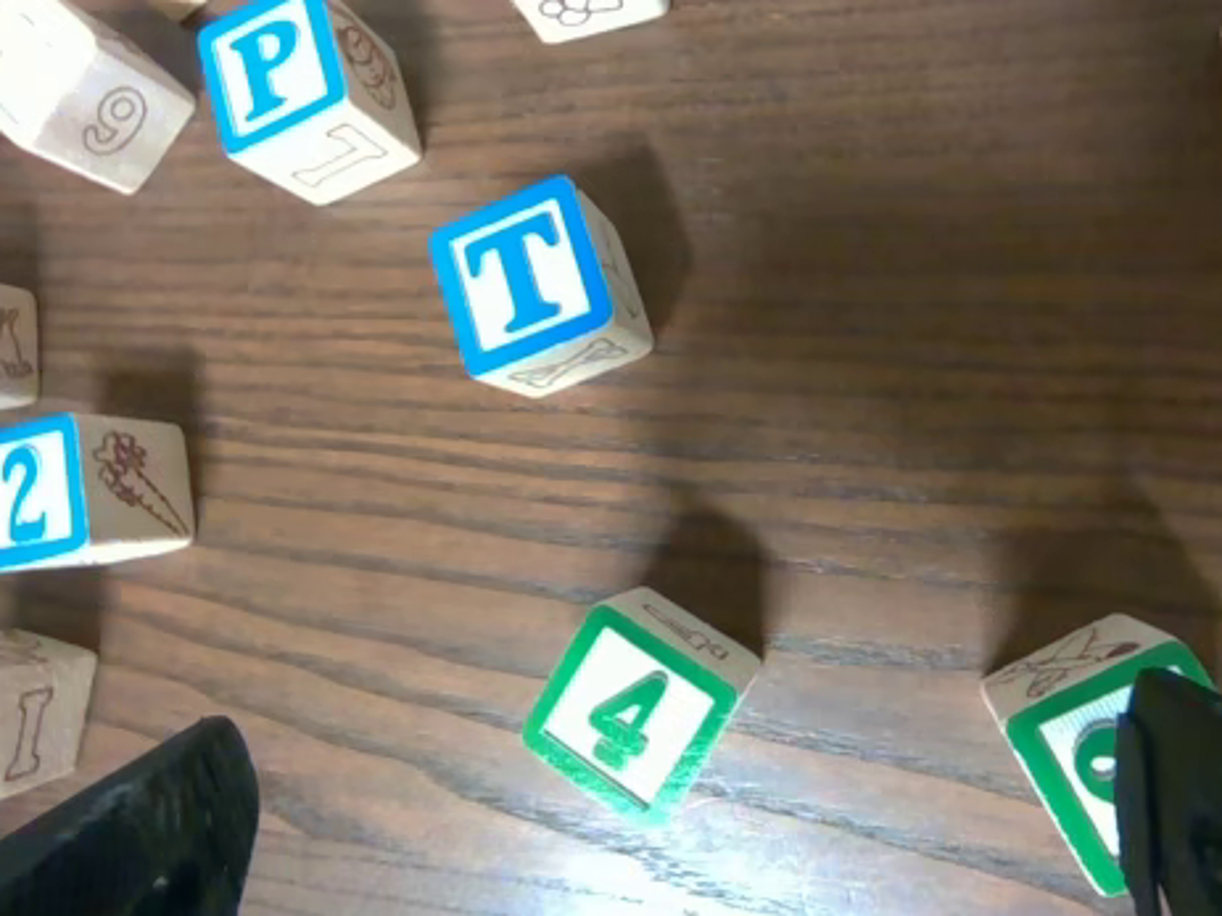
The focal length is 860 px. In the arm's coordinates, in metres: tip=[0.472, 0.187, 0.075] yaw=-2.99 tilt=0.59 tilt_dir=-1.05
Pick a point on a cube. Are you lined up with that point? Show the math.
Cube: pixel (637, 703)
Where the gripper would land: (734, 703)
Error right in the image ≈ -0.016 m
Error up in the image ≈ -0.001 m
Image right, in the arm's axes = (cos(yaw), sin(yaw)) = (cos(-2.99), sin(-2.99)) = (-0.989, -0.151)
Image up, in the arm's axes = (-sin(yaw), cos(yaw)) = (0.151, -0.989)
Move = error right × image right + error up × image up = -0.016 × (-0.989, -0.151) + (-0.001) × (0.151, -0.989) = (0.016, 0.003) m
Target = tip + move = (0.472, 0.187) + (0.016, 0.003) = (0.488, 0.190) m
Length of the move = √(0.016² + 0.003²) = 0.016 m
Lined up (within 0.02 m)? 0.016 < 0.02, so yes
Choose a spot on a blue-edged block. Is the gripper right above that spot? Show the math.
Blue-edged block: pixel (531, 265)
Where the gripper would land: (734, 703)
Error right in the image ≈ -0.036 m
Error up in the image ≈ 0.077 m
Image right, in the arm's axes = (cos(yaw), sin(yaw)) = (cos(-2.99), sin(-2.99)) = (-0.989, -0.151)
Image up, in the arm's axes = (-sin(yaw), cos(yaw)) = (0.151, -0.989)
Move = error right × image right + error up × image up = -0.036 × (-0.989, -0.151) + 0.077 × (0.151, -0.989) = (0.047, -0.071) m
Target = tip + move = (0.472, 0.187) + (0.047, -0.071) = (0.519, 0.116) m
Length of the move = √(0.047² + (-0.071)²) = 0.085 m
Lined up (within 0.02 m)? 0.085 ≥ 0.02, so no
